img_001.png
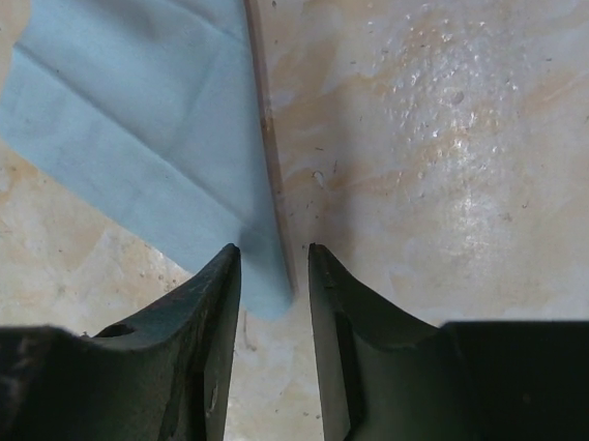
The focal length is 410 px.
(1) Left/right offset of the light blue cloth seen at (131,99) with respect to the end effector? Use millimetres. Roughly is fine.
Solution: 52 mm to the left
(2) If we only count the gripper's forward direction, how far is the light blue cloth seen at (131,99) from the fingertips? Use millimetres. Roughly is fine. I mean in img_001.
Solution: ~39 mm
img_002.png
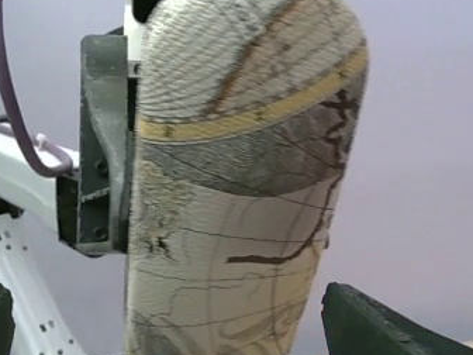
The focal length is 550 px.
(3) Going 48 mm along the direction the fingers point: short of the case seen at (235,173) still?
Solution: no
